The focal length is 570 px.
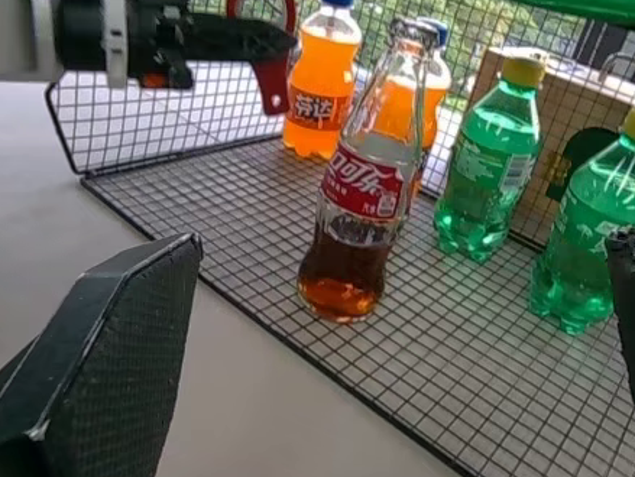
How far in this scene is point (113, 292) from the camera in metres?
0.074

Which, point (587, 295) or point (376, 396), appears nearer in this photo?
point (376, 396)

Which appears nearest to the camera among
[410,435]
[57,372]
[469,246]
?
[57,372]

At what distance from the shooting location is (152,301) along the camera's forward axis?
0.082 m

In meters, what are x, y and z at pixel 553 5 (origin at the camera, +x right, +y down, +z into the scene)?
(0.108, -0.107, 0.249)

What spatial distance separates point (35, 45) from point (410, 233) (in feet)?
0.985

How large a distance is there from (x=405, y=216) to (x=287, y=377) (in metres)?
0.112

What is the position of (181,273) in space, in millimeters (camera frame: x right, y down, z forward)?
(-22, 6, 94)

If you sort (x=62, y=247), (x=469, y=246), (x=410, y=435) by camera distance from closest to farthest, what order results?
1. (x=410, y=435)
2. (x=62, y=247)
3. (x=469, y=246)

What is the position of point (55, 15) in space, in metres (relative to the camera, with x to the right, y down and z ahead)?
(-0.149, -0.127, 0.322)

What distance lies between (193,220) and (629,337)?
14.26 inches

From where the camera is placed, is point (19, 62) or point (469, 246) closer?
point (19, 62)

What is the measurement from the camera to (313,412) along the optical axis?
0.969ft

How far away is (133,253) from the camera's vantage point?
0.089 meters

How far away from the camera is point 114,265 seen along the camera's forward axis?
0.082m

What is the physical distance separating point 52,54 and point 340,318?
0.749 feet

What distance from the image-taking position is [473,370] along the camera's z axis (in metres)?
0.347

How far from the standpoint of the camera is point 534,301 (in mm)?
410

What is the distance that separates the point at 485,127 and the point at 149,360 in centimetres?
36.3

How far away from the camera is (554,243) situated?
1.263 ft

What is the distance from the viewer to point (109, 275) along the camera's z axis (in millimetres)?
78

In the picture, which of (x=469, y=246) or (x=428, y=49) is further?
(x=469, y=246)
